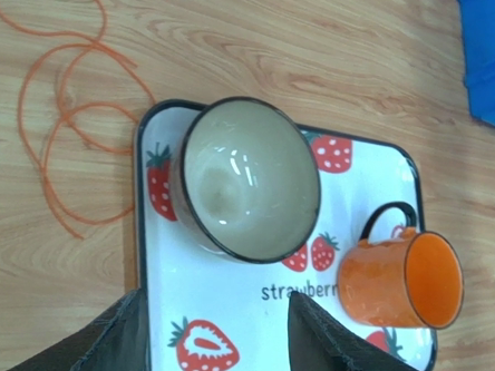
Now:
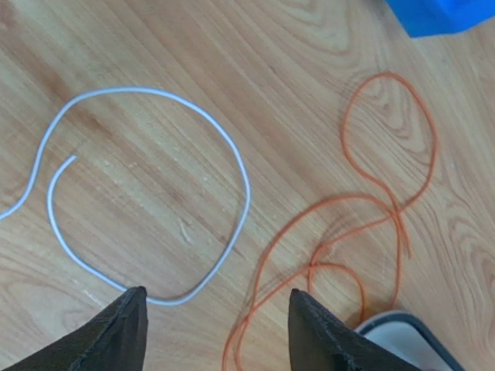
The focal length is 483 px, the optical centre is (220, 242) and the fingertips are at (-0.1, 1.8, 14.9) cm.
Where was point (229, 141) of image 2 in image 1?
out of view
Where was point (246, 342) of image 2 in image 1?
[64, 196]
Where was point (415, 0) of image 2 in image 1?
out of view
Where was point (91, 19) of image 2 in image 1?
out of view
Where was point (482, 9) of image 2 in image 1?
out of view
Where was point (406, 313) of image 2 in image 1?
[166, 102]
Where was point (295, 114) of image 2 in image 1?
out of view
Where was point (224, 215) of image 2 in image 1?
out of view
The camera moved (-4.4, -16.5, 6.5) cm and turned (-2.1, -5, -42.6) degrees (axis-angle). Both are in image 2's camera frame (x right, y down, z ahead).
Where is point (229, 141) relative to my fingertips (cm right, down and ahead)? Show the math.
Match in image 1: out of view, so can't triangulate
Depth ≈ 25.3 cm
Right of the camera = (x − centre x) × depth / focal length = (229 − 220) × 25.3 / 483 = 0.5 cm
Down from the camera = (y − centre y) × depth / focal length = (141 − 242) × 25.3 / 483 = -5.3 cm
From the fingertips = (right, down, depth) − fingertips = (0.5, -5.3, 25.3) − (-0.1, 1.8, 14.9) = (0.6, -7.1, 10.4) cm
Is that point where the fingertips would close? no
